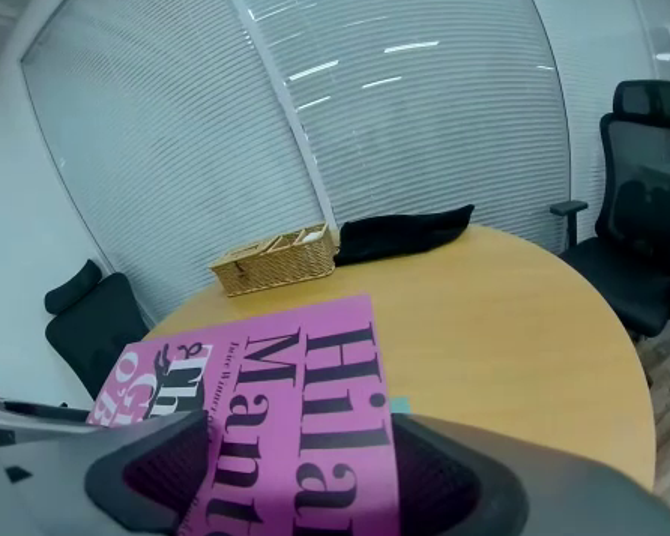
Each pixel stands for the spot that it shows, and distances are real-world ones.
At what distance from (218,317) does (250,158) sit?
0.55 meters

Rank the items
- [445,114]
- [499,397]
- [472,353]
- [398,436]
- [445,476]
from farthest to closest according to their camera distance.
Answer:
[445,114] → [472,353] → [499,397] → [398,436] → [445,476]

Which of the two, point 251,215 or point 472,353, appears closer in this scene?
point 472,353

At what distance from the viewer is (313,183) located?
2.456 ft

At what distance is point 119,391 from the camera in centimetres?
11.7

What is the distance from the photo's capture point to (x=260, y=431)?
0.246 feet

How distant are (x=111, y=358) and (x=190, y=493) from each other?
1.16m

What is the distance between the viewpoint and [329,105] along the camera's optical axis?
0.66 meters

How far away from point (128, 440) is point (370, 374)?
0.09 metres

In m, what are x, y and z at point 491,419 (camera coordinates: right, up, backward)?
(0.138, -0.121, -0.151)

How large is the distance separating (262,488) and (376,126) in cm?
84.6

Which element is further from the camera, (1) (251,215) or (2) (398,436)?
(1) (251,215)

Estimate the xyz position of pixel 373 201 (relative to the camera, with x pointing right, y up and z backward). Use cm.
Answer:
(13.5, 23.0, -79.1)

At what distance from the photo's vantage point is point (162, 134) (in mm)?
625

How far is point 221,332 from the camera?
4.48 inches

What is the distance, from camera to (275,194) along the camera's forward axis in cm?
76.7

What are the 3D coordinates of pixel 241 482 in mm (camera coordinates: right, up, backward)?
(-34, -83, -60)

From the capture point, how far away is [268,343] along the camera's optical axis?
0.341 feet

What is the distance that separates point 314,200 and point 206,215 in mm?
409

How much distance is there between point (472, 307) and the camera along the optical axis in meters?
0.28

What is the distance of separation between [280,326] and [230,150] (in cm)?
79.2

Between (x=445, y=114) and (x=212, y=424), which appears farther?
(x=445, y=114)

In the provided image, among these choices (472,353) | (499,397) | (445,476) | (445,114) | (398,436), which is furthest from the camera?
(445,114)
